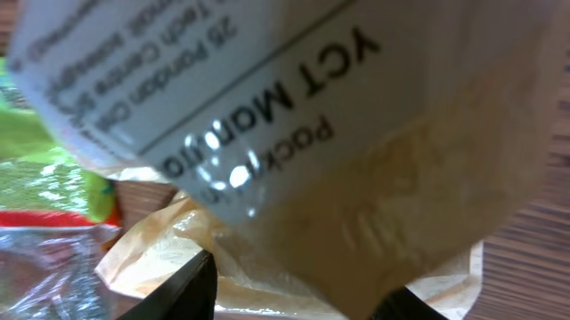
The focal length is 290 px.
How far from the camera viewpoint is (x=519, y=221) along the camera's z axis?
3.91 inches

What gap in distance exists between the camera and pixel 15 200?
0.447 ft

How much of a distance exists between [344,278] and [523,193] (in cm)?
6.6

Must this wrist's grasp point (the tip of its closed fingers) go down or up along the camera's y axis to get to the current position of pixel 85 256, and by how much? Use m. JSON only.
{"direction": "down", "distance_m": 0.019}

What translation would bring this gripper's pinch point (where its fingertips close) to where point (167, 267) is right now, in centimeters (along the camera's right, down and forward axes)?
(-5.3, 1.6, 3.9)

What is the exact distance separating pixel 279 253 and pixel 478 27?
0.090 m

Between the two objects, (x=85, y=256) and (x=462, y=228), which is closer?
(x=462, y=228)

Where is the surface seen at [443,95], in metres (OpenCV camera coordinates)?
(0.047, -0.019, 0.084)

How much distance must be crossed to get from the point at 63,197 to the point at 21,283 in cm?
6.1

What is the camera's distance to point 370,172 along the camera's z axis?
88 millimetres

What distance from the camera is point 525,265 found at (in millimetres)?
107

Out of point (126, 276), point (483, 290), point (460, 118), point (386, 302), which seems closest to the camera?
point (386, 302)

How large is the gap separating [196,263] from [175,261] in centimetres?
5.8

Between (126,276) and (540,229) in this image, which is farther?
(126,276)

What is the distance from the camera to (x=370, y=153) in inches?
3.37

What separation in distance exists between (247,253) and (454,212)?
2.92 inches

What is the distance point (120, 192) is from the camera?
152mm

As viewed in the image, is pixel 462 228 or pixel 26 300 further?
pixel 26 300

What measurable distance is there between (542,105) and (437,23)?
42 millimetres

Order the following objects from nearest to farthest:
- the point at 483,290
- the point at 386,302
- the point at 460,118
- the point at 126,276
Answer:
the point at 386,302
the point at 460,118
the point at 483,290
the point at 126,276

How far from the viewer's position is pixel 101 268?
0.158 m

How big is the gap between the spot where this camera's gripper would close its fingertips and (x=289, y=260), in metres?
0.004

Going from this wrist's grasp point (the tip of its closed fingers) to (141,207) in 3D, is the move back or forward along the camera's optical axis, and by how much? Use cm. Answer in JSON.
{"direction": "forward", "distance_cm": 5.9}

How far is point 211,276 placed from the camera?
0.088 metres

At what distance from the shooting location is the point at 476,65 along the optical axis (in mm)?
83

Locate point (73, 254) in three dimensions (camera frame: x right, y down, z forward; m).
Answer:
(-0.113, 0.052, 0.154)

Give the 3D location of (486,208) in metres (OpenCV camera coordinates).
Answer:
(0.072, 0.018, 0.101)
